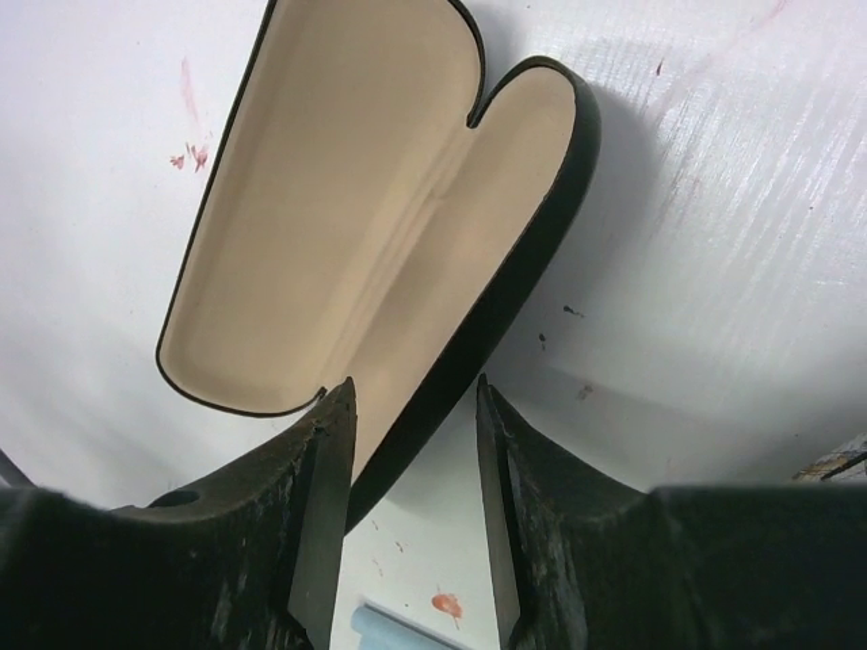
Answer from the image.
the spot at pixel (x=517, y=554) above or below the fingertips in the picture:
Below
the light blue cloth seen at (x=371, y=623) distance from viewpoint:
22.8cm
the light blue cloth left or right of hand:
Left
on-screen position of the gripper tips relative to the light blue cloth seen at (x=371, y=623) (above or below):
Above
